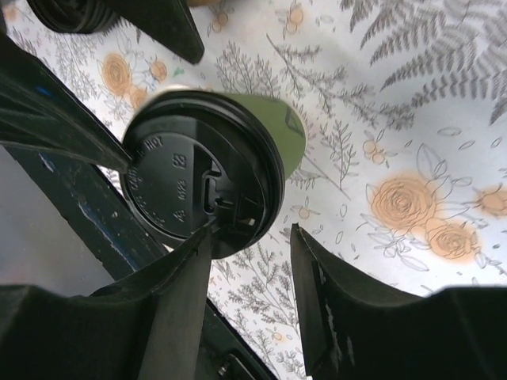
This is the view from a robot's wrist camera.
**What is the projected distance from the fingertips to the black lid at pixel (208, 166) along the approach direction?**
That'd be 23 millimetres.

**Would you say the black lid at pixel (208, 166) is left or right of the gripper?**
My answer: left.

